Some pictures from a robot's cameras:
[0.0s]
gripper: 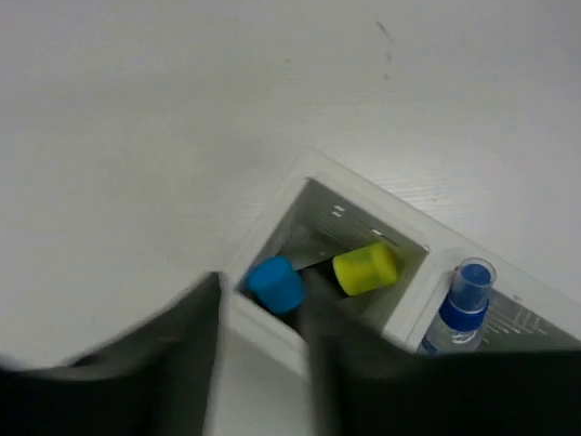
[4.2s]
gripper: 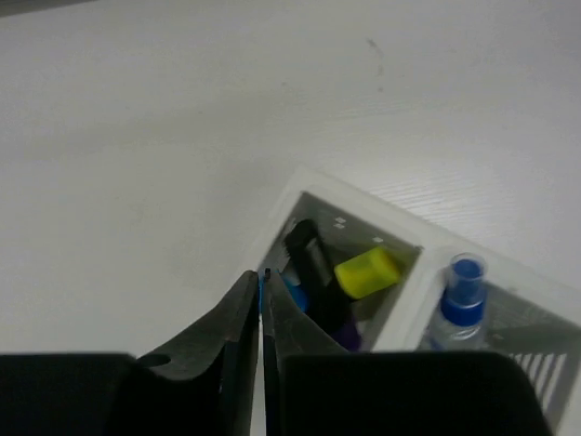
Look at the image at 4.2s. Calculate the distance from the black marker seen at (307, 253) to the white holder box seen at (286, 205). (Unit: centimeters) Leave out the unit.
3.1
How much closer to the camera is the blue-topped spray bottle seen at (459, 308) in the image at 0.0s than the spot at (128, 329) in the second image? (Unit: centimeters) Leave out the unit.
13.6
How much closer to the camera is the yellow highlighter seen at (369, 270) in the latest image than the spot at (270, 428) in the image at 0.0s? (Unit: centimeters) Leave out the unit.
5.5
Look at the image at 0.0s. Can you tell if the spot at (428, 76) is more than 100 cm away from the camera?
nope
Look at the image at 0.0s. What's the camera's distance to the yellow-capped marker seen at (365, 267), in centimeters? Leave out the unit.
25.3
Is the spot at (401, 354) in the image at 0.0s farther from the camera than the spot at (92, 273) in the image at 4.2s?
nope
